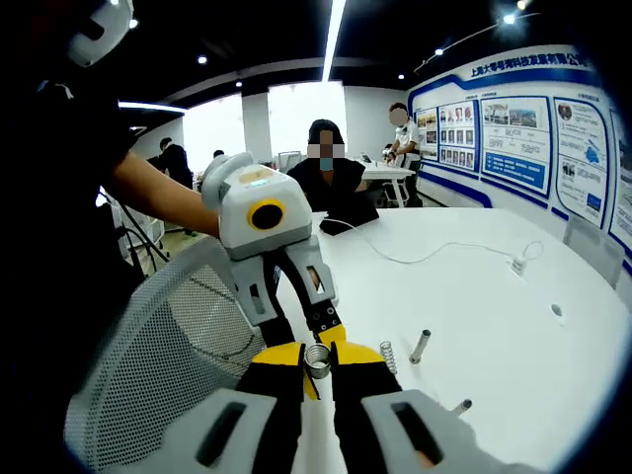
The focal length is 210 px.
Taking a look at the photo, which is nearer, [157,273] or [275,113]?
[157,273]

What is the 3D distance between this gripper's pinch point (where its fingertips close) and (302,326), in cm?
19.9

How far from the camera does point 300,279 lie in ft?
0.555

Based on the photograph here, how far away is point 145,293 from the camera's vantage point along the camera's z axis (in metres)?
0.175

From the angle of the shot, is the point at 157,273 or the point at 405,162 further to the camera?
the point at 405,162

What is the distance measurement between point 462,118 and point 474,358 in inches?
134.23

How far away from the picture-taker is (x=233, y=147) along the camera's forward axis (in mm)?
4125

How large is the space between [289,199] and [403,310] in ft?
0.915

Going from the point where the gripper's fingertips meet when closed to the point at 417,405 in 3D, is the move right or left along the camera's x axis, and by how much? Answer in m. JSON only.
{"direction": "right", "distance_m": 0.026}

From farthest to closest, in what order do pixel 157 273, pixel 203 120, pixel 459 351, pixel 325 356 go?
pixel 203 120
pixel 459 351
pixel 157 273
pixel 325 356

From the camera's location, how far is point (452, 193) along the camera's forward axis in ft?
9.497

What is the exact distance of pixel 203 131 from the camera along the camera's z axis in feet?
12.798

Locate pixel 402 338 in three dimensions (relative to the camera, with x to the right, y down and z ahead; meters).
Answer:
(0.122, 0.138, 0.269)

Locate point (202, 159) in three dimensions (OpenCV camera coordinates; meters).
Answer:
(-2.823, -2.070, 4.183)

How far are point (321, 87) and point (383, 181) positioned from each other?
3122 millimetres

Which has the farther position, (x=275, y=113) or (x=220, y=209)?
(x=275, y=113)

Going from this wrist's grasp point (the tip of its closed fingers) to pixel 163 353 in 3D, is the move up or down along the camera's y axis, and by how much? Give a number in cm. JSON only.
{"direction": "down", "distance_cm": 6.7}

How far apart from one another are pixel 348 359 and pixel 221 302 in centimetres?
26.4

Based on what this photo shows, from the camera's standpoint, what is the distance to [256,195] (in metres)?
0.132

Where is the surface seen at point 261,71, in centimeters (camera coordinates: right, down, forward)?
(-112.3, -333.9, 286.5)

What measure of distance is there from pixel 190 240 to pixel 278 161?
2.264 metres

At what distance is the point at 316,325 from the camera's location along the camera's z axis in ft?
0.483

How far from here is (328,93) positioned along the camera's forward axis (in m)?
3.691

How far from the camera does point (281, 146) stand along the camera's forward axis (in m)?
4.191

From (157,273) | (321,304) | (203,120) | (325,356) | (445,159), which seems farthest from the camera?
(203,120)

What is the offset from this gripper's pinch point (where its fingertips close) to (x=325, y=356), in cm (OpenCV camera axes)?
(0.0, 0.6, -1.2)
